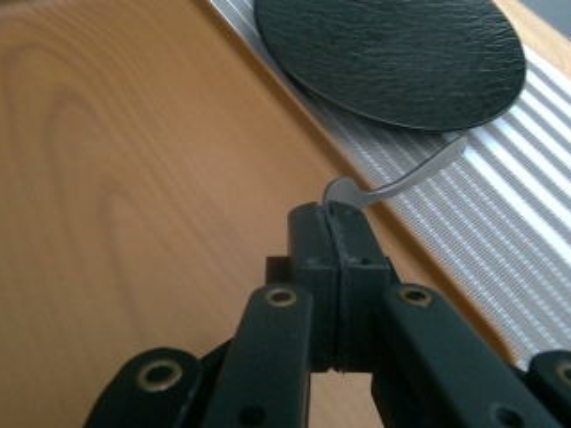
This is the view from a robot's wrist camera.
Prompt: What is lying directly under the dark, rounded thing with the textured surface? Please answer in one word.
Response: Placemat

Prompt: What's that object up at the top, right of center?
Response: A black plate

Prompt: Please tell me the depth of the spot at (325, 136) as seen from the camera. In millimetres, please.
Response: 234 mm

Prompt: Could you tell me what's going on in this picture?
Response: A black gripper reaches over a wooden surface, with its closed fingers at one end of a curved grey metal piece that looks like cutlery. Beyond it, an empty black plate with a textured surface sits on a grey and white striped placemat.

Prompt: What's the camera's distance to the spot at (493, 93), in millimetres?
Response: 273 mm

